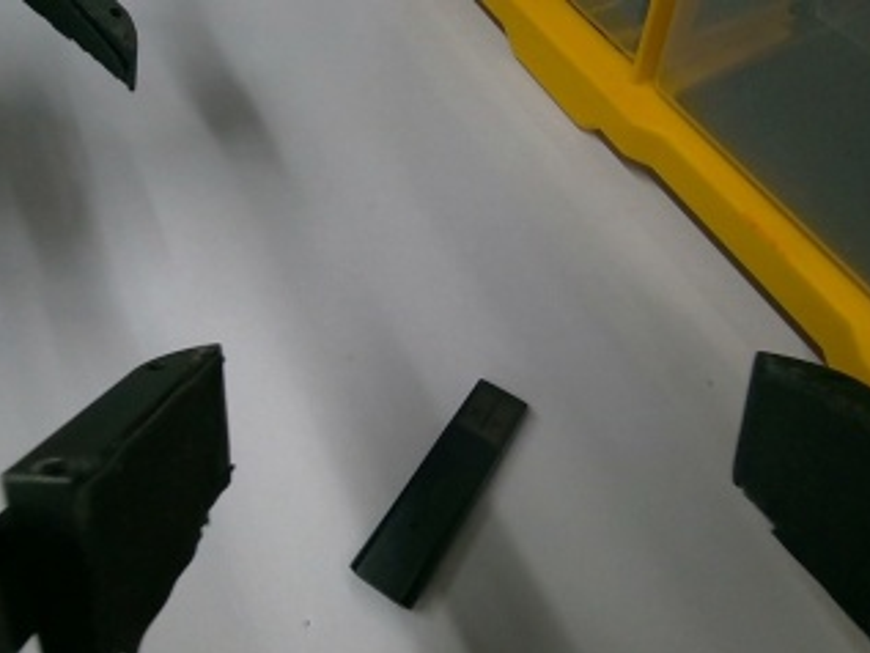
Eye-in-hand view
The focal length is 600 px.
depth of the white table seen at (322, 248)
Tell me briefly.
It's roughly 20.6 centimetres from the lens.
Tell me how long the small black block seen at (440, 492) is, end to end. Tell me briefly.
It comes to about 6.1 centimetres.
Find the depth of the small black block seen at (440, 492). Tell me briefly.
It's about 15.4 centimetres away.
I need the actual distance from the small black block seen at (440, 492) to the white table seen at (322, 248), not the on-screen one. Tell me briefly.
The distance is about 9.5 centimetres.
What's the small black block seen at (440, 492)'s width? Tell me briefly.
1.7 centimetres wide.
